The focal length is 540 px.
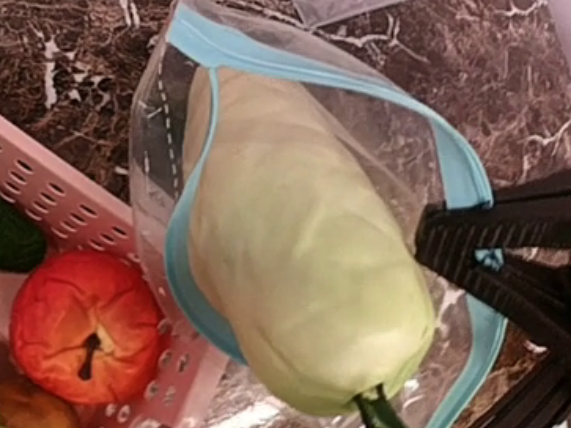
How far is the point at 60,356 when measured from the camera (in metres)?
0.186

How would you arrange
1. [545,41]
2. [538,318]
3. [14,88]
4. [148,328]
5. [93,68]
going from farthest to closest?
[545,41] → [93,68] → [14,88] → [148,328] → [538,318]

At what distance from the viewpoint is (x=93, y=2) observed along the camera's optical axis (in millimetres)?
281

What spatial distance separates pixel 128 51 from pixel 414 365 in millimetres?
235

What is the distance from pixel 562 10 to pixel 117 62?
0.715 meters

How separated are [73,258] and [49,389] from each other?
53 mm

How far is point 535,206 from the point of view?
0.449ft

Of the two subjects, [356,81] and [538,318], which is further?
[538,318]

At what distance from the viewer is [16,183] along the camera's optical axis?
0.201m

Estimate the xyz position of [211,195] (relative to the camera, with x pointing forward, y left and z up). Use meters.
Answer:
(0.161, 0.022, 0.005)

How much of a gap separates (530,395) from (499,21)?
0.411 metres

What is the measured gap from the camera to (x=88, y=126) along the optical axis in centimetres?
27.0

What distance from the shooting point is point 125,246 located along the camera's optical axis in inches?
8.34

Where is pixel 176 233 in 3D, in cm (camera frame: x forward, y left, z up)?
(17.3, 3.5, -0.6)

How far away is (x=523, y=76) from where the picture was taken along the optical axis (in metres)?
0.568

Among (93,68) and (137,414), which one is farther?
(93,68)

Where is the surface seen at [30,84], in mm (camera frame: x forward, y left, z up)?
(254, 133, 67)

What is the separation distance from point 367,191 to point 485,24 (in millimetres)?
475

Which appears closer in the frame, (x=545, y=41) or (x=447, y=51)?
(x=447, y=51)

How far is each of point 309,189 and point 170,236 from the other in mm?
52

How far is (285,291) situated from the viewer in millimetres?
142

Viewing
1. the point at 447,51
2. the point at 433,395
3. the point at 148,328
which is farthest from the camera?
the point at 447,51

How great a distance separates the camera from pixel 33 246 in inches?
8.41
